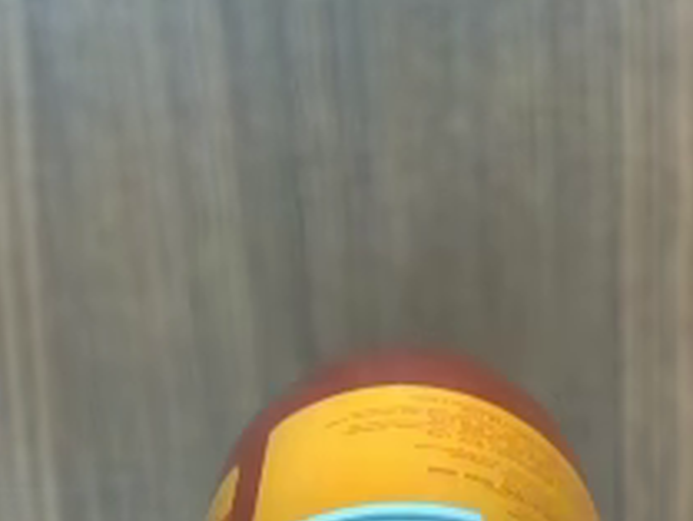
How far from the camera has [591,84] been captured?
8.92 inches

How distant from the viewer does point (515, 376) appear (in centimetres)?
23.2

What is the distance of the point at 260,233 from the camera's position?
0.232 meters

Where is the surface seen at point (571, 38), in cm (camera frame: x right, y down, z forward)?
(4.7, -4.5, 22.6)

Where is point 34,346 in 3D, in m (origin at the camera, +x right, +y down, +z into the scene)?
(-0.067, 0.019, 0.236)

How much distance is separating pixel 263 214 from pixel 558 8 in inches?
2.91

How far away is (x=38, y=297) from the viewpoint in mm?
235

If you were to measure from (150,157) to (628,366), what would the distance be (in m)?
0.111

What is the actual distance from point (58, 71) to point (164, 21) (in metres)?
0.024

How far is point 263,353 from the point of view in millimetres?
234

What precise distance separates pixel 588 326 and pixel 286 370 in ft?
0.216

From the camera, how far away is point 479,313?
23.1cm

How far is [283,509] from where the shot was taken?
0.102 metres

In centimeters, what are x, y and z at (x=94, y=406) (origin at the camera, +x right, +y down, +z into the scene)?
(-5.5, 3.2, 23.7)

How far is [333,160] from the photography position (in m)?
0.230

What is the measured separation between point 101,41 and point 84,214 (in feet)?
0.116

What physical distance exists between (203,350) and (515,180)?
7.6 centimetres

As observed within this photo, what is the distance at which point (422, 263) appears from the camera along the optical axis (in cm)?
23.1
